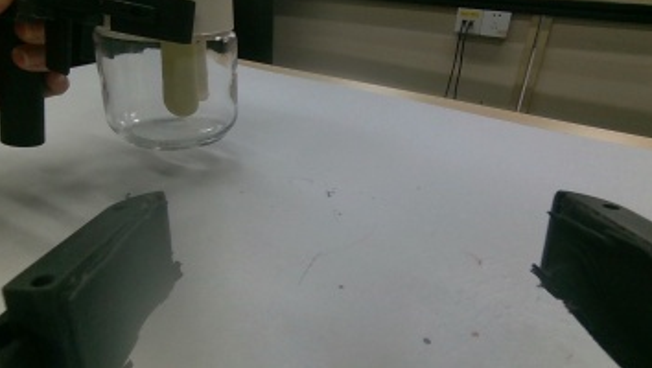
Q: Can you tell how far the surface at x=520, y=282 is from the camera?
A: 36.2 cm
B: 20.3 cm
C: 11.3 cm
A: B
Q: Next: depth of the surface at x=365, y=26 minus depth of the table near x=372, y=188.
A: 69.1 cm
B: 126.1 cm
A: B
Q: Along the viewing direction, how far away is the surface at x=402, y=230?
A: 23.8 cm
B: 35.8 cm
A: A
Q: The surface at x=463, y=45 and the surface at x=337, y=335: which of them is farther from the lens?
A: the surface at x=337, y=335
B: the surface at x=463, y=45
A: B
